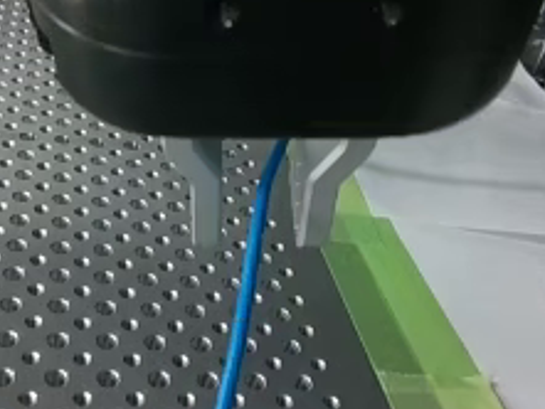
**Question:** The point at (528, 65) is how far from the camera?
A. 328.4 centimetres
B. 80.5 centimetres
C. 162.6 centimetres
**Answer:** B.

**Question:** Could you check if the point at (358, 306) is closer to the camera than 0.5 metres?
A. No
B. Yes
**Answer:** B.

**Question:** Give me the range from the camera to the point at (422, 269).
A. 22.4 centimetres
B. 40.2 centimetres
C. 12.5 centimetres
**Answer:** B.

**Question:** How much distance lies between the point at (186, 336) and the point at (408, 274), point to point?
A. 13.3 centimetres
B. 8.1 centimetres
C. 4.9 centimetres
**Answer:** A.

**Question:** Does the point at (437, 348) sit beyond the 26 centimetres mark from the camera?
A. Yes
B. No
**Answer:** A.

